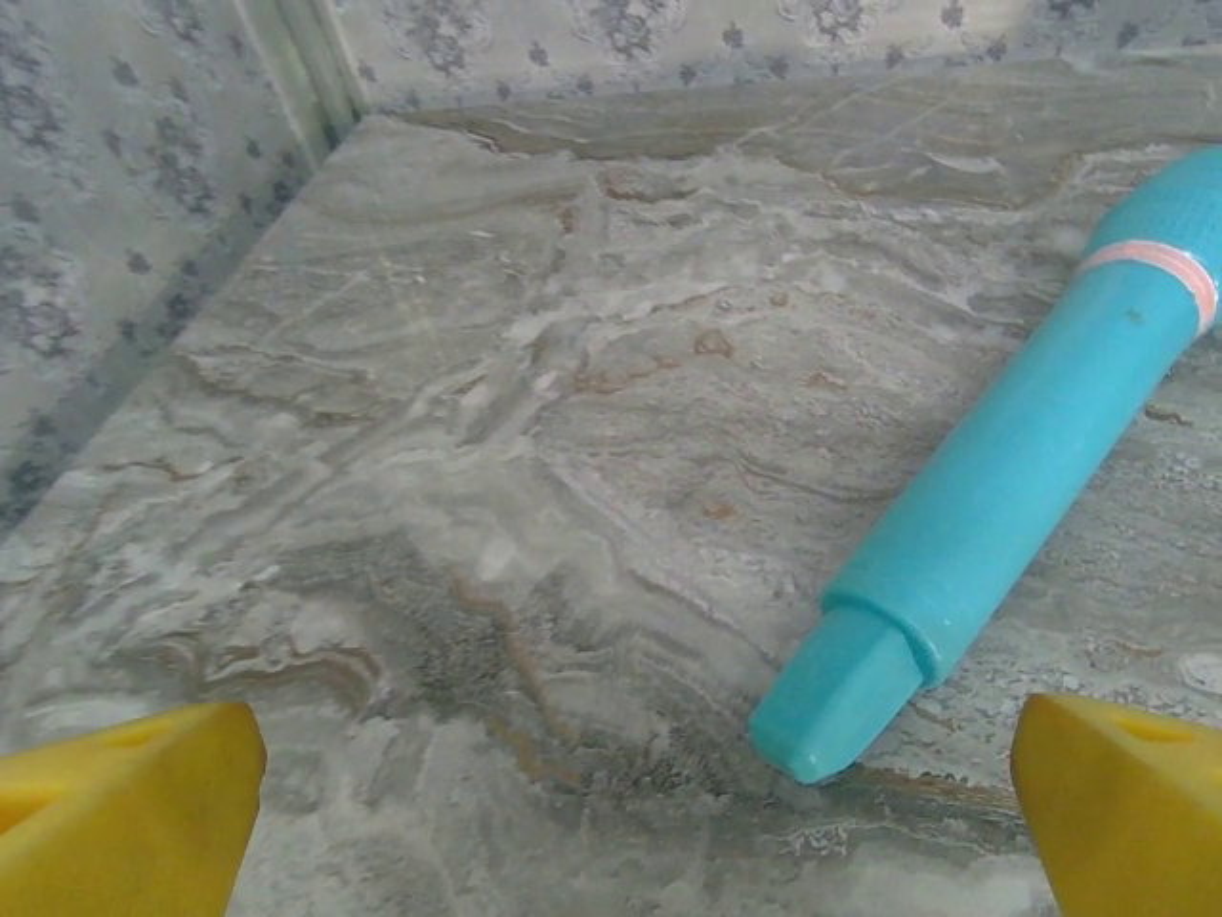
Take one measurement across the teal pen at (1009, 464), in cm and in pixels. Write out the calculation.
Real size: about 3.1 cm
Edges: (959, 427), (1068, 508)
Size in pixels = sqrt((1068 - 959)^2 + (508 - 427)^2) = 136 px
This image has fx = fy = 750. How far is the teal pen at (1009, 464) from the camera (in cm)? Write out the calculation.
Distance from the camera = focal length * real size / size in pixels = 750 * 3.1 / 136 = 17.1 cm
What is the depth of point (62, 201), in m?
0.321
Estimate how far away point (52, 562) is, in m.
0.246
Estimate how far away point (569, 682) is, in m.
0.190
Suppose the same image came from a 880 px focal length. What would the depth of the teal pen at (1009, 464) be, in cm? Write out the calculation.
Distance from the camera = focal length * real size / size in pixels = 880 * 3.1 / 136 = 20.1 cm
